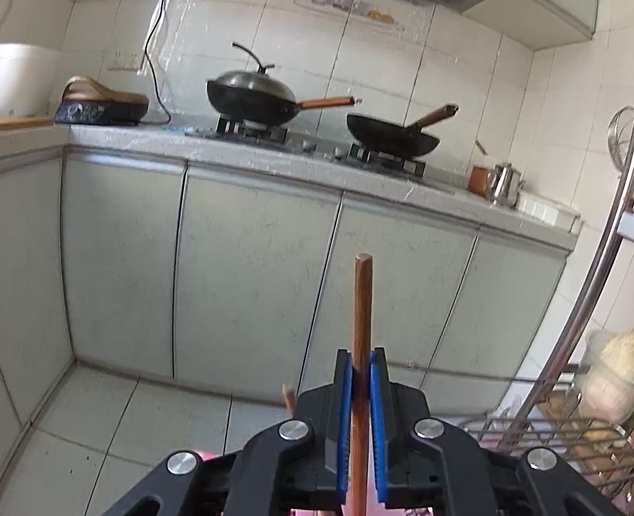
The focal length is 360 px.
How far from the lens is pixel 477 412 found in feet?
3.945

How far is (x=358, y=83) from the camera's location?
1301mm

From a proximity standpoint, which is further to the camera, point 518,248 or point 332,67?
point 332,67

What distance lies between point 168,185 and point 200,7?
2.875ft

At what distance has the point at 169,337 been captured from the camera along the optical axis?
0.993 metres

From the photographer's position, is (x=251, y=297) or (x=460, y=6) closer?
(x=251, y=297)

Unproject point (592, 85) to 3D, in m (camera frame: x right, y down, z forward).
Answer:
(0.952, -0.635, 0.897)

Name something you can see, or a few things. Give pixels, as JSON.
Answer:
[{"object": "brown wooden chopstick", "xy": [363, 306]}]

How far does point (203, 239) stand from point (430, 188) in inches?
23.42

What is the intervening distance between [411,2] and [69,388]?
188.9 cm

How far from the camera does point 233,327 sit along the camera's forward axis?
0.993 m

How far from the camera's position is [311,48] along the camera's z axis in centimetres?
124.2

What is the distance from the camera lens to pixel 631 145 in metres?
0.409

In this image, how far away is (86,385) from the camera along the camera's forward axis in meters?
0.959

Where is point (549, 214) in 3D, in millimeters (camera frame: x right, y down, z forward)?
(742, -147, 983)

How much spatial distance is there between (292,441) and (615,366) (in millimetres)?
616

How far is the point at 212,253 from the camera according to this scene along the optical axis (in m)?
0.912
